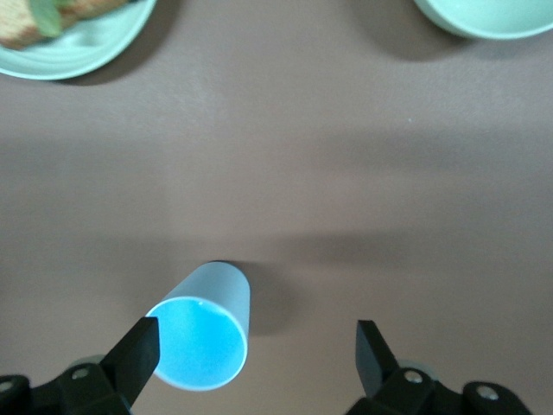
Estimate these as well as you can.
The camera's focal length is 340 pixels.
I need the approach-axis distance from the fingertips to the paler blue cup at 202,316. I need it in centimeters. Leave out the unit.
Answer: 14.3
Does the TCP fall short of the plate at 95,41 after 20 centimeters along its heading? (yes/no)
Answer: no
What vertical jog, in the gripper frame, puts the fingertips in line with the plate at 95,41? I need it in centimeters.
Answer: up 18.4
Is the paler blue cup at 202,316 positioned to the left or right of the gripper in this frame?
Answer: left
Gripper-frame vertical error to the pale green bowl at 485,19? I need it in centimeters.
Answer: up 18.7
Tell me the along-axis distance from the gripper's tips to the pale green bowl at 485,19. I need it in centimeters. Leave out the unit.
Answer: 8.0
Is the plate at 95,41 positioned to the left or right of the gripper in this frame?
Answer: left
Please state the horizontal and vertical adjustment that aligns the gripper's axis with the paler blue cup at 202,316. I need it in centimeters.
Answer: left 6.1, down 4.8
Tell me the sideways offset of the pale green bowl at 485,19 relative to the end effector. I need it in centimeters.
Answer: right 15.1
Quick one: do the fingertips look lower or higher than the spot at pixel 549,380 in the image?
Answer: higher
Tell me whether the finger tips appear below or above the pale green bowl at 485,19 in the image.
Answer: below
